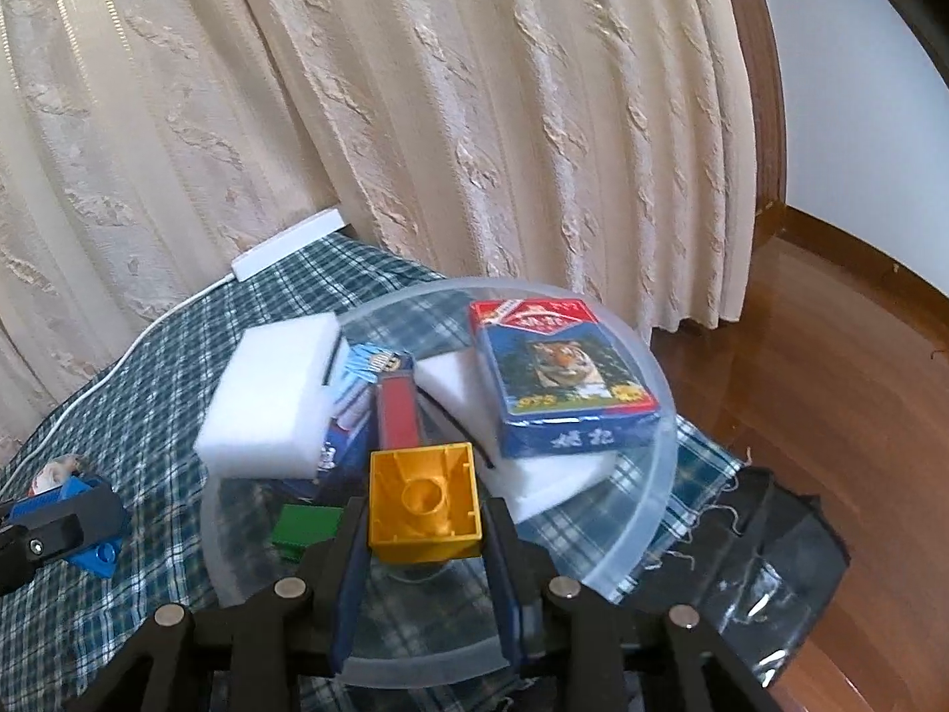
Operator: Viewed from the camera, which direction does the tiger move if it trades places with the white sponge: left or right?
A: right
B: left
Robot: B
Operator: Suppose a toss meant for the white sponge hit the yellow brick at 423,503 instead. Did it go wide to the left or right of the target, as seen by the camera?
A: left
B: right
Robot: B
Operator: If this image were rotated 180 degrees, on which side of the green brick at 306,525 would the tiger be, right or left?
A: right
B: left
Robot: B
